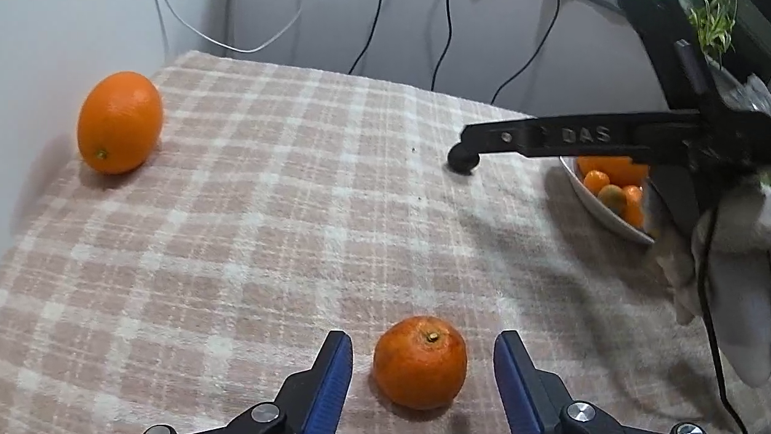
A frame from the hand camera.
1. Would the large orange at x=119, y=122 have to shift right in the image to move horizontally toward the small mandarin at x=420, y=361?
yes
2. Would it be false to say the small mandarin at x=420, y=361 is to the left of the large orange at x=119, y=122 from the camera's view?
yes
